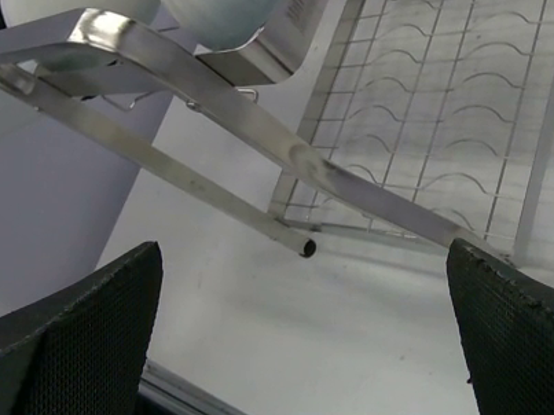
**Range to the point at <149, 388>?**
about 73.1 centimeters

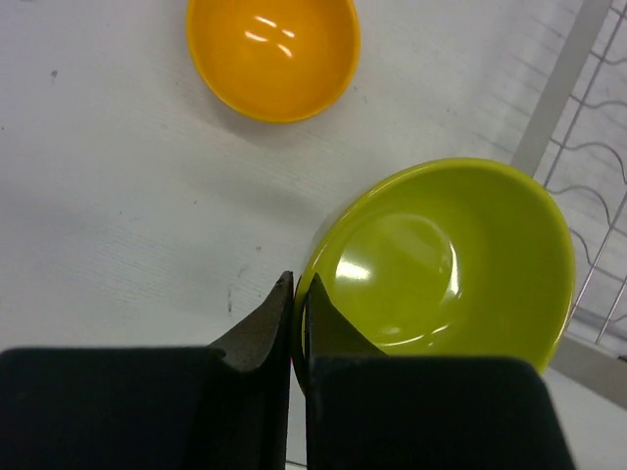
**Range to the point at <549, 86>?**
about 29.8 centimeters

